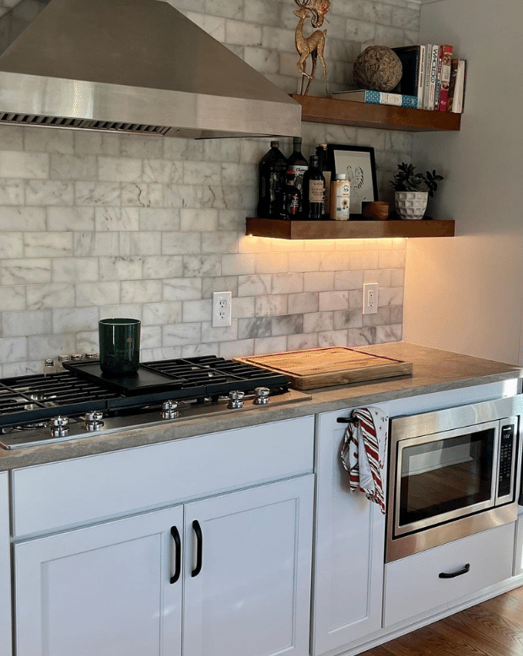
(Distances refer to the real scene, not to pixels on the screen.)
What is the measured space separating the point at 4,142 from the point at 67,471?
1.06m

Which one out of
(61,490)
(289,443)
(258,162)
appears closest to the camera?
(61,490)

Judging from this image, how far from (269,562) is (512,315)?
1379 millimetres

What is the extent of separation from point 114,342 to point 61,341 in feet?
0.92

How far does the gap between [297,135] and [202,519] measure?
3.83 feet

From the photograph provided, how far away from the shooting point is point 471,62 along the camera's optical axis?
3.31 meters

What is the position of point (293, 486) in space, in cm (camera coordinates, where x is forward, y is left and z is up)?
(256, -10, -48)

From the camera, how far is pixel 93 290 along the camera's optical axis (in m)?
2.81

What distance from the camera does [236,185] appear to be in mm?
3074

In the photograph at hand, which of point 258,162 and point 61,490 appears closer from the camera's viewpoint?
point 61,490

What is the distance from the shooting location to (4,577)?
6.71ft

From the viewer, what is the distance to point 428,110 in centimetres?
329

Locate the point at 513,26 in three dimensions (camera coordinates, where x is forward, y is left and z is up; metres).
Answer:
(3.12, -0.94, 1.12)

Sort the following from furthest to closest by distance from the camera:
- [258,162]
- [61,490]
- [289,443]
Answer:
[258,162] → [289,443] → [61,490]

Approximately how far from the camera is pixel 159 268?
2940mm

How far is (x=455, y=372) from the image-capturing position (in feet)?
10.1

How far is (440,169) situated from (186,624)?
2.07m

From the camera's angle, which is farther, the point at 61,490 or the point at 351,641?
the point at 351,641

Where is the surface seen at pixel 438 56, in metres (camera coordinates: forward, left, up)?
(3.27, -0.69, 1.05)

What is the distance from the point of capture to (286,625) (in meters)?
2.62

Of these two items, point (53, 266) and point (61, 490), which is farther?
point (53, 266)

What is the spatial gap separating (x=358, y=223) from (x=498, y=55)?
2.81 ft

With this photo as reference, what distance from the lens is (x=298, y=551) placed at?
8.54ft
